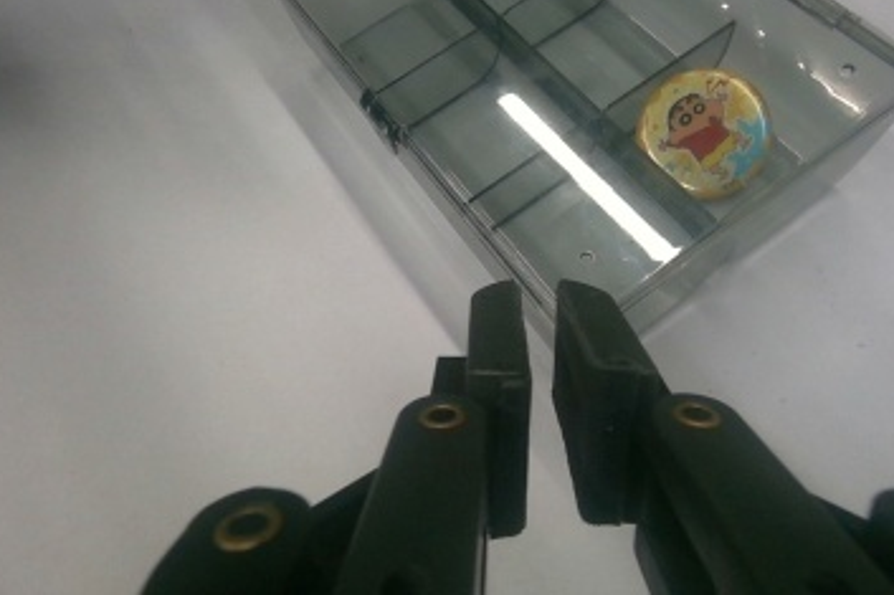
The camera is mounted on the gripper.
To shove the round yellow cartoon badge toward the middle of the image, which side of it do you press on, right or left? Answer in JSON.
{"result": "right"}
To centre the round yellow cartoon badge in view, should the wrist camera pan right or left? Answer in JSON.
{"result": "right"}
